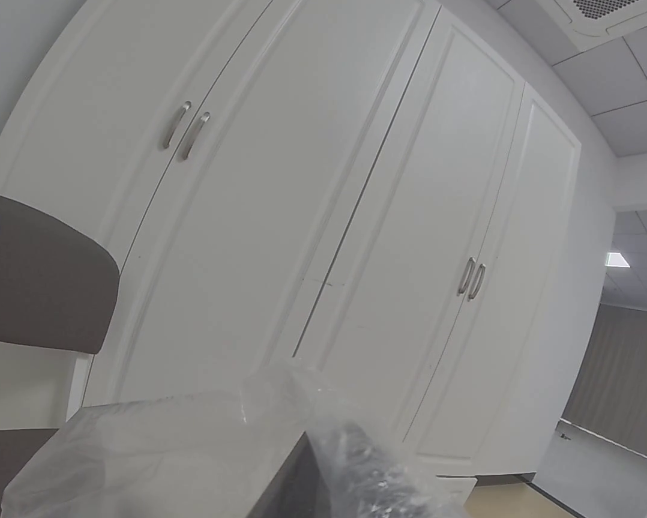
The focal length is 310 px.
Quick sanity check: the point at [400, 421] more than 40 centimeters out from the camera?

yes

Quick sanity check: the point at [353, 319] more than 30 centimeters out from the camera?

yes

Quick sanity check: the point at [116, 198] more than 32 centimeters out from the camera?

yes

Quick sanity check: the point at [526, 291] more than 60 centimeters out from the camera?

yes

